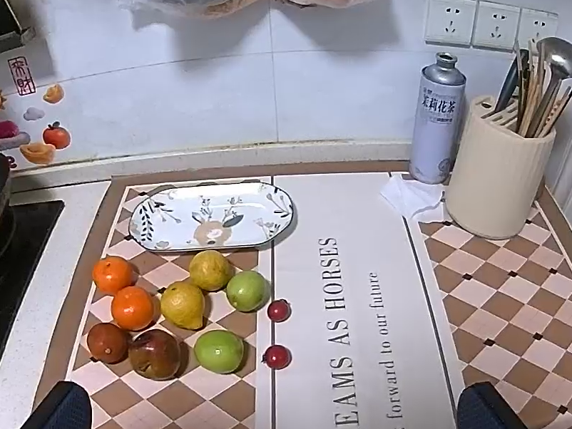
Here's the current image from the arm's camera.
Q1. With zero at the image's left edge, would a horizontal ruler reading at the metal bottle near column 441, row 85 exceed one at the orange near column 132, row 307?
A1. Yes.

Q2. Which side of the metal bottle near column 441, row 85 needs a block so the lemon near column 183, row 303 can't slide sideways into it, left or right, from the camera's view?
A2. Left.

